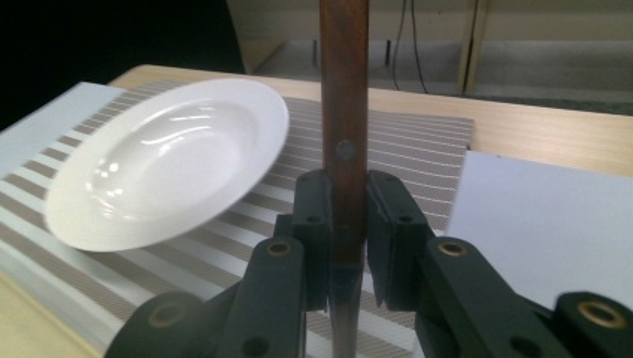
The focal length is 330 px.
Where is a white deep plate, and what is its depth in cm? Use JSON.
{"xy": [163, 160], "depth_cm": 31.5}
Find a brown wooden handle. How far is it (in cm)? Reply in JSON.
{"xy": [344, 112], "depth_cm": 8.4}
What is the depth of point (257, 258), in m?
0.065
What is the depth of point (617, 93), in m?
1.190
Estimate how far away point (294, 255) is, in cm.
6.5
